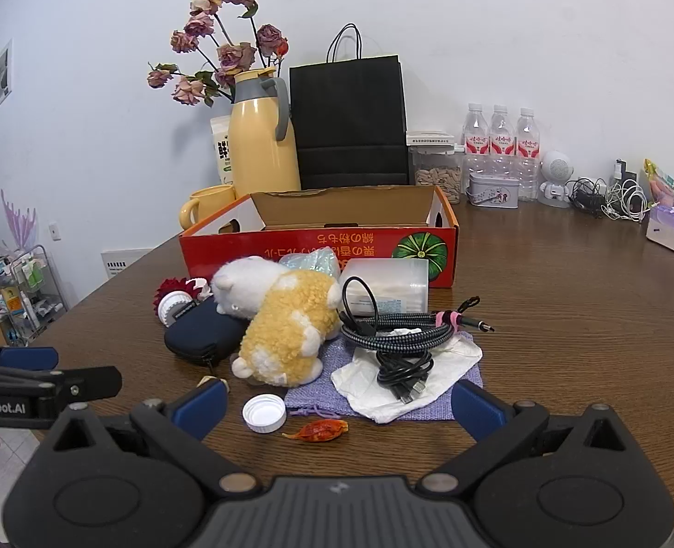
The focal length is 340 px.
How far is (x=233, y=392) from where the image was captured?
249mm

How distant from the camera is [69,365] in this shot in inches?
11.36

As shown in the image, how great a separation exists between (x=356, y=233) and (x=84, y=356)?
33.6cm

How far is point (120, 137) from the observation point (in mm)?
973

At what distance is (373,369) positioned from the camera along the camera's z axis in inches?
9.67

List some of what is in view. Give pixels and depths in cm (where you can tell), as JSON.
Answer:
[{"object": "white plastic bottle cap", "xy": [264, 413], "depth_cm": 21.7}, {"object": "lilac cloth bag", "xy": [472, 376]}, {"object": "orange crinkled wrapper", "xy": [319, 429], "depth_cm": 19.8}, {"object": "red cardboard box", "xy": [293, 242], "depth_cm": 37.2}, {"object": "white-and-yellow plush toy", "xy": [284, 323], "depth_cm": 23.0}]

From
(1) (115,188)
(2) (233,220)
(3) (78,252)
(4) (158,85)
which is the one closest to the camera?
(2) (233,220)

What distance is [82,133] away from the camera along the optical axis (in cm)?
99.4

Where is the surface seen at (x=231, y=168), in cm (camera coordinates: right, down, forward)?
(-22.0, -22.3, 67.9)

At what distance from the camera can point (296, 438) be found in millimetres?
204

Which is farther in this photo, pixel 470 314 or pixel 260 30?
pixel 260 30

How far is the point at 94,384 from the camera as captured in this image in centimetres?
14.9

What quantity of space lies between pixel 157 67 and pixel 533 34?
917 millimetres

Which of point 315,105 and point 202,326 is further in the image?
point 315,105

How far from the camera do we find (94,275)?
1.30 meters

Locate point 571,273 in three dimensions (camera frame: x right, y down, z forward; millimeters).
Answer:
(309, -7, 380)

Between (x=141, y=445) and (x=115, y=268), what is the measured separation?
145.5cm

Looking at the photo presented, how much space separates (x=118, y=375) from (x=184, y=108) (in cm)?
97.3
